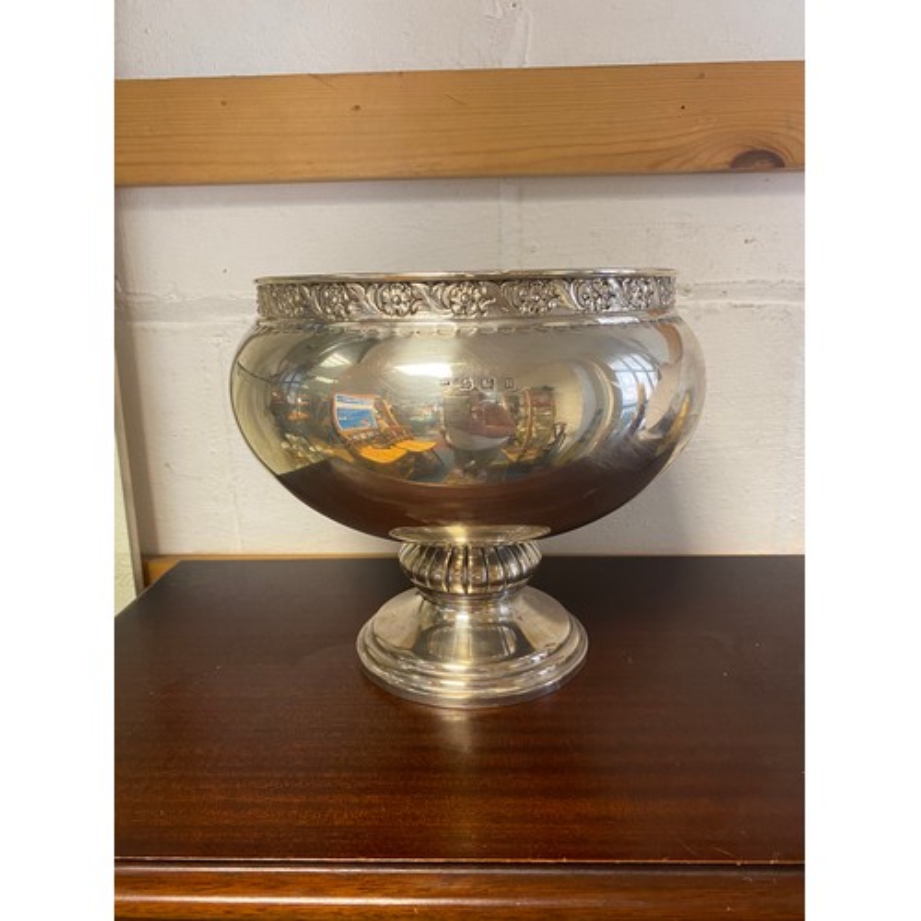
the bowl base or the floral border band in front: the floral border band
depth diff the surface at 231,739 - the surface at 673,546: -11.1 inches
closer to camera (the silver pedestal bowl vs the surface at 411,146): the silver pedestal bowl
